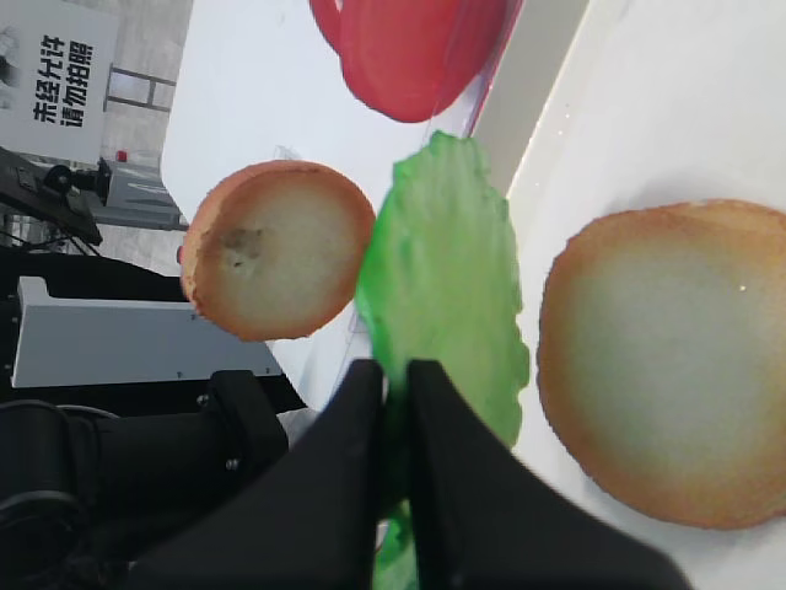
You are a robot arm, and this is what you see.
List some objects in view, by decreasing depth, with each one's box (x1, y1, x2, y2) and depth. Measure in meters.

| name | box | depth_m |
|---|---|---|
| white sign | [0, 0, 118, 163] | 2.180 |
| round bread bun | [182, 161, 375, 340] | 0.281 |
| red plastic object | [339, 0, 507, 123] | 0.233 |
| round bread bun | [538, 200, 786, 529] | 0.178 |

